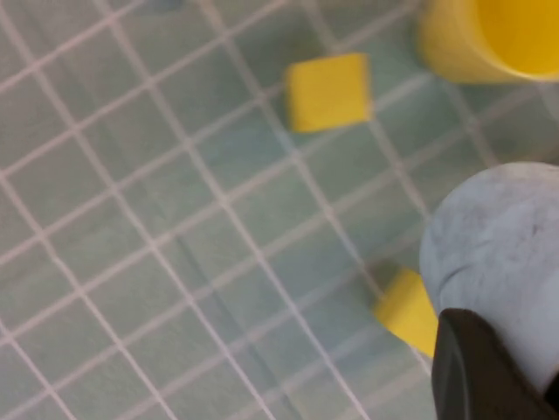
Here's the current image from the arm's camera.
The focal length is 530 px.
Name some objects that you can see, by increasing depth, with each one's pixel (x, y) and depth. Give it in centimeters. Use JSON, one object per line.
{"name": "yellow cup", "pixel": [465, 41], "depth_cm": 23.2}
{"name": "yellow cube", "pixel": [327, 93], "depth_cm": 27.0}

